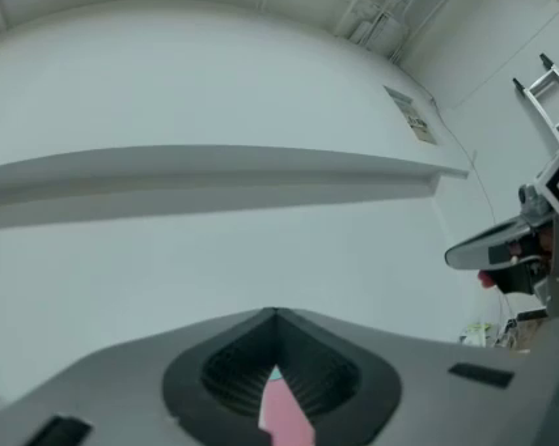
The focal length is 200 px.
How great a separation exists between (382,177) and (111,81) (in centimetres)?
133.6

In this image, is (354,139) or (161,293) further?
(354,139)

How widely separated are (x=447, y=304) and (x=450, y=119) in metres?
1.735

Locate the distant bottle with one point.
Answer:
(282, 417)

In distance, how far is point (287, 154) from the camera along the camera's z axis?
67.3 cm

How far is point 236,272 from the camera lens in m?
0.605

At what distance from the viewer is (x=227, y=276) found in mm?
592

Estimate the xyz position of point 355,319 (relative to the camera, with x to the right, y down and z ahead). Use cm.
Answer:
(28.7, 37.0, 68.9)

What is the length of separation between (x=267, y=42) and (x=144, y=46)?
0.673 m

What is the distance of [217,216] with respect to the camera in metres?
0.641

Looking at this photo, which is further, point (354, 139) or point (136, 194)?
point (354, 139)

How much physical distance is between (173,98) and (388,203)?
106.9 cm

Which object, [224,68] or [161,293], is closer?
[161,293]

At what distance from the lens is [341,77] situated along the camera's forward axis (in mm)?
998

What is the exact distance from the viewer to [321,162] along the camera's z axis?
0.773 metres

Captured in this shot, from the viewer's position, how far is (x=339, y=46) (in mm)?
1281

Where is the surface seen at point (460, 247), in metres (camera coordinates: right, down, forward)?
(0.192, 0.029, 0.168)

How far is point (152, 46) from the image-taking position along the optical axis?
23.61 inches
